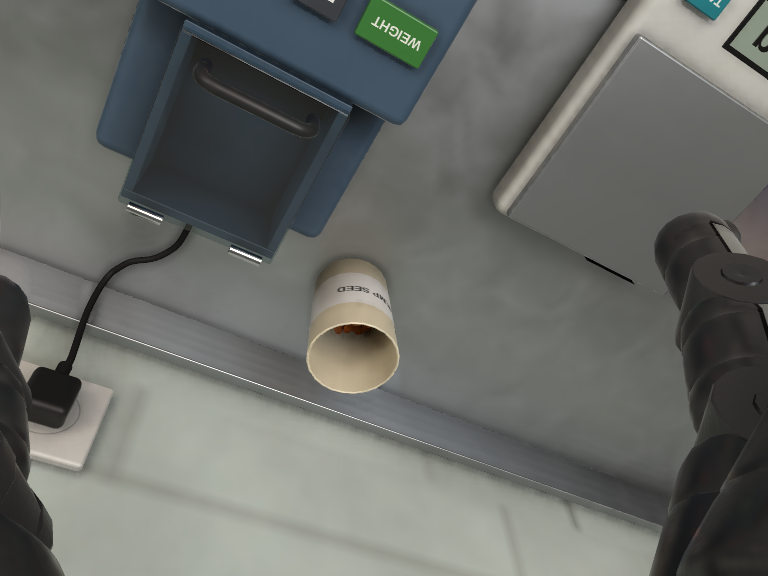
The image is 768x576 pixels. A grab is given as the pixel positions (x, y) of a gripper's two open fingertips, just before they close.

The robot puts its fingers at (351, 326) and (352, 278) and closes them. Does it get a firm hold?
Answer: Yes

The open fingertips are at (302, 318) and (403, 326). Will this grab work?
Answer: Yes

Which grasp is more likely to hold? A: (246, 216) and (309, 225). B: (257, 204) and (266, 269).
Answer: B

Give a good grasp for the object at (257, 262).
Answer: [[210, 228], [288, 244]]

